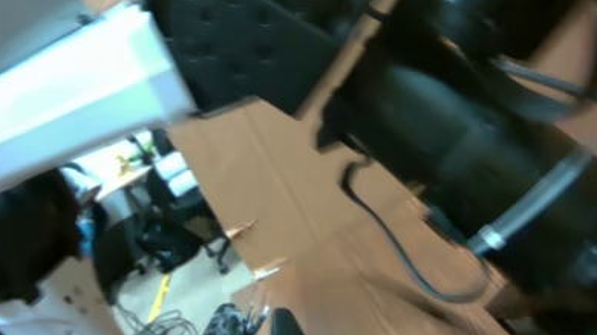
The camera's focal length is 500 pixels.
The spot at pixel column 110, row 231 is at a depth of 143.2 in.
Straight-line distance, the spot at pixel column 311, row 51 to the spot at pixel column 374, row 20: 1.2 in.
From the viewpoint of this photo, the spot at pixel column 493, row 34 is 6.7 in away.
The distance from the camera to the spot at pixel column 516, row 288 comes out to 7.4 in.
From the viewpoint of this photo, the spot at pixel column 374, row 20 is 7.5 in away.
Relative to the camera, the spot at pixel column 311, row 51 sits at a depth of 7.1 in.
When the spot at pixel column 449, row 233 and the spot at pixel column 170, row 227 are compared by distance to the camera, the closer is the spot at pixel column 449, row 233.
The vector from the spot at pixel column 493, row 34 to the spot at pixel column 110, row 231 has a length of 149.5 in.
